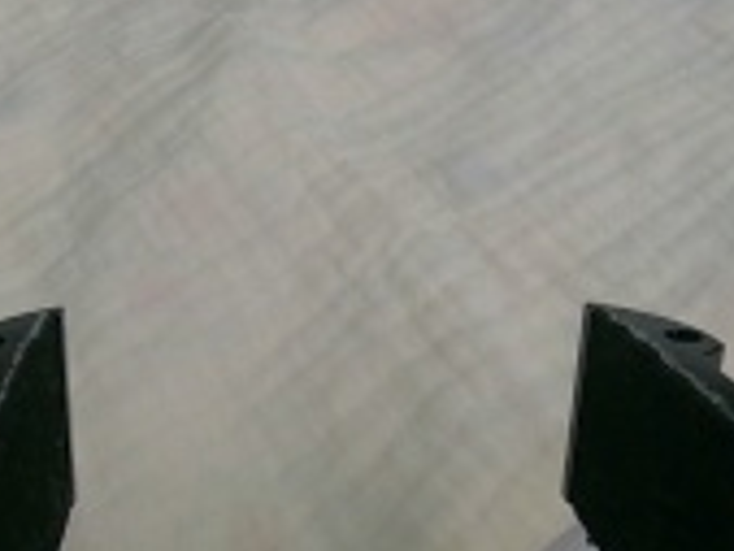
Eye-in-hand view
### Given point 32,527 and the cloth @ 349,193, return the one farther from the camera.
The cloth @ 349,193

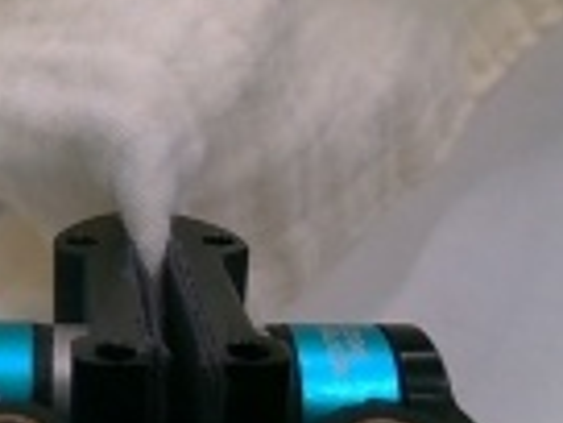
### Given point 117,333 and point 142,105, return the one farther from the camera.
Point 142,105

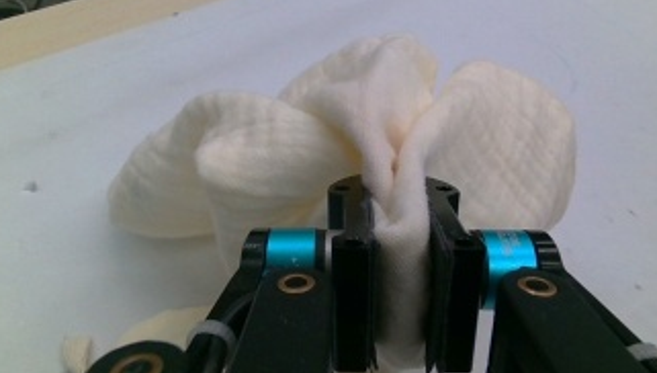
### Given the cream cloth @ 363,152 and point 506,37, return the one farther from the camera.
Point 506,37

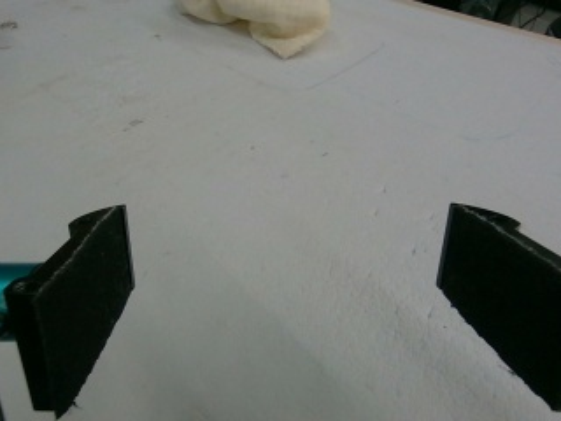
### Given point 330,306 and the cloth @ 269,21, return the one farther from the camera.
The cloth @ 269,21

